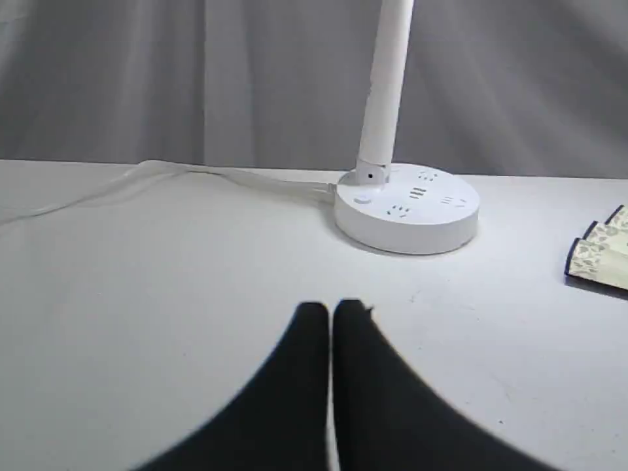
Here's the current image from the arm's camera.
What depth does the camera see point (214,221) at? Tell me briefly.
Around 0.58 metres.
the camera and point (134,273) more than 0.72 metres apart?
No
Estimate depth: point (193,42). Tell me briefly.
That's 1.31 metres.
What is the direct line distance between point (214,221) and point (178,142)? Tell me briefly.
It's about 0.86 metres.
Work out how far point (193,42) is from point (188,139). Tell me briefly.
Around 0.22 metres, point to point.
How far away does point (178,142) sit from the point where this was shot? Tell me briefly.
About 1.39 metres from the camera.
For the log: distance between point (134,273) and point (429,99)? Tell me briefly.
Just about 1.11 metres.
